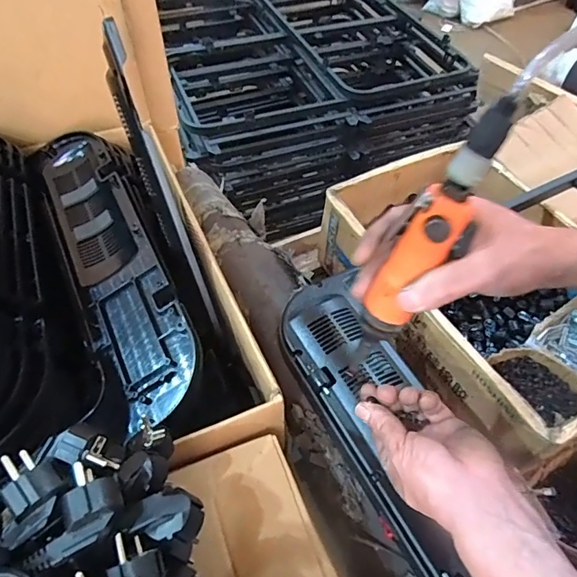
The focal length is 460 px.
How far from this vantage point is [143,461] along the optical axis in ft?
1.144

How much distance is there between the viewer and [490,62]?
1131mm

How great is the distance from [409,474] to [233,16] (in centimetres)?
226.1

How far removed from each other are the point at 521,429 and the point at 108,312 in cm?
52.1

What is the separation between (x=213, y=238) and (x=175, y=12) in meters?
1.766

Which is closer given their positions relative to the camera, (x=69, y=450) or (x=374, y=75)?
(x=69, y=450)

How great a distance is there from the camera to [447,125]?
5.549ft

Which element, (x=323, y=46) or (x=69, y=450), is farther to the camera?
(x=323, y=46)

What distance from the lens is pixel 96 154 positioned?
0.657 m

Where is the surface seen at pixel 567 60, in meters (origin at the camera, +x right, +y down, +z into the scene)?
(0.699, -0.572, 1.152)

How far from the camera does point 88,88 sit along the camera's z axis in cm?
68.9

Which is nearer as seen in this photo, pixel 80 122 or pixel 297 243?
pixel 80 122

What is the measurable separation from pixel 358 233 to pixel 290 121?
840 mm

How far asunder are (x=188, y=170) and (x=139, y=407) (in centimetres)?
47.4

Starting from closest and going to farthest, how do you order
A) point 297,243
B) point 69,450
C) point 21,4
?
point 69,450, point 21,4, point 297,243

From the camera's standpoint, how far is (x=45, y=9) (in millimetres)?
598

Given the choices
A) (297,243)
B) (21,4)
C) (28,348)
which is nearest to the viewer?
(28,348)

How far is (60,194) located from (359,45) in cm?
168.8

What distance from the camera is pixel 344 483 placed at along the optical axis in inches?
19.91

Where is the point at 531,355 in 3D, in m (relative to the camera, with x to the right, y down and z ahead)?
(0.390, 0.108, 0.740)

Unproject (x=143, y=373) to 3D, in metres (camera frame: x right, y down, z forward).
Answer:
(-0.154, 0.090, 0.488)

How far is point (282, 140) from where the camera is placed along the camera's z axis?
58.60 inches

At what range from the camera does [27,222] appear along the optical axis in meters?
0.554
